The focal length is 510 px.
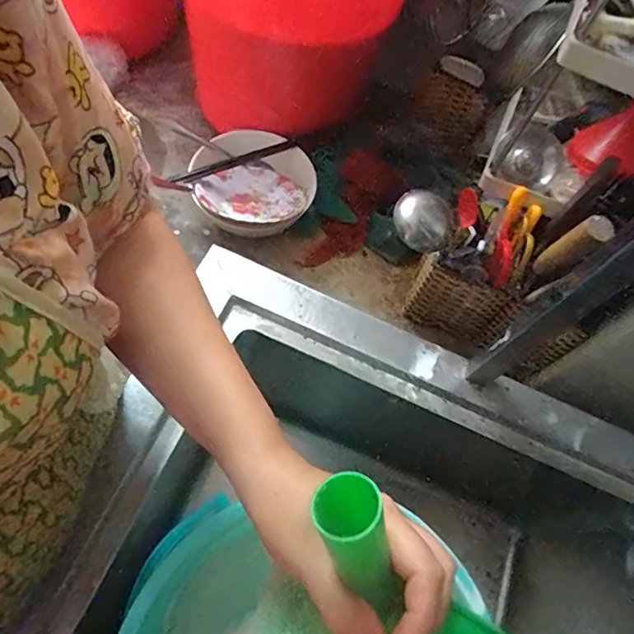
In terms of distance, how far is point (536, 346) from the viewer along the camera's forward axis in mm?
655

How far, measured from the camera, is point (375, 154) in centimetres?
75.3

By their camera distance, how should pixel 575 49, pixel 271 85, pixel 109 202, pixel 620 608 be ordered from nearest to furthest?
pixel 109 202, pixel 575 49, pixel 620 608, pixel 271 85

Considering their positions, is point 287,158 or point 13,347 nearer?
point 13,347

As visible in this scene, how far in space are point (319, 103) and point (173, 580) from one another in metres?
0.62

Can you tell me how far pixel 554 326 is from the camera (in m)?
0.61

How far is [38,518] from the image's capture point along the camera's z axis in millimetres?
324

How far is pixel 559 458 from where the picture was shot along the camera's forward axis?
1.858 feet

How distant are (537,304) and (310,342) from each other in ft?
0.90

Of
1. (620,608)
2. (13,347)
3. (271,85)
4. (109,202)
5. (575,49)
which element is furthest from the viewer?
(271,85)

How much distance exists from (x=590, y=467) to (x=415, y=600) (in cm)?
41.0

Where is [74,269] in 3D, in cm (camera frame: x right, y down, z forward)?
(-11.1, -2.2, 23.3)

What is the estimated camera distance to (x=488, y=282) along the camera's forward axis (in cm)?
60.0

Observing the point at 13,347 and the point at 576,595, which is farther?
the point at 576,595

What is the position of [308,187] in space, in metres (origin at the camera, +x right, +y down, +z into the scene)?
(-0.012, -0.184, 0.720)

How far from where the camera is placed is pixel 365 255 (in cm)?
75.5

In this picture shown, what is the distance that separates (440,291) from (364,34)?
0.35m

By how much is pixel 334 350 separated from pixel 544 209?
0.30 meters

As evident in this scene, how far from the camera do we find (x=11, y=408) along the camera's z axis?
0.667 ft

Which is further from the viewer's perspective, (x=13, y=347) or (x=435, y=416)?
(x=435, y=416)

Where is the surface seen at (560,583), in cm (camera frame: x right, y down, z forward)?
(28.0, 30.6, 58.4)

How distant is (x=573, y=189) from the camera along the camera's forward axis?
59.0 centimetres

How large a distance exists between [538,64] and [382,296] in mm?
366
